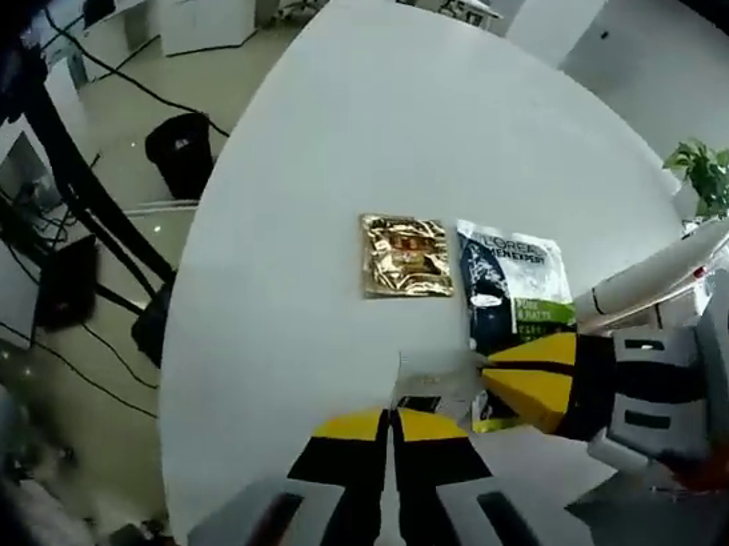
Q: With the gripper opened to 130 millimetres, will the gold foil packet fit between the fingers? Write 1 for yes and 0 for no.
A: 1
Q: Camera distance of the gold foil packet?
A: approximately 196 millimetres
